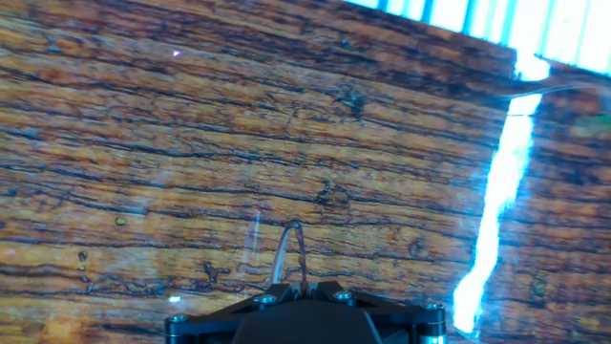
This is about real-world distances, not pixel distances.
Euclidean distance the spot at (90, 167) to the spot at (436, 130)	26.9 cm.
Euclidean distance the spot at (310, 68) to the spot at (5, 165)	22.1 cm.
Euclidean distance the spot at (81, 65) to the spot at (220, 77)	9.2 cm.
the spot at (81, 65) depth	29.2 cm.
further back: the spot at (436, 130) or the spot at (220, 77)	The spot at (436, 130).
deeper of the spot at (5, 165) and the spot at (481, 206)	The spot at (481, 206).
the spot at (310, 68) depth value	33.5 cm.
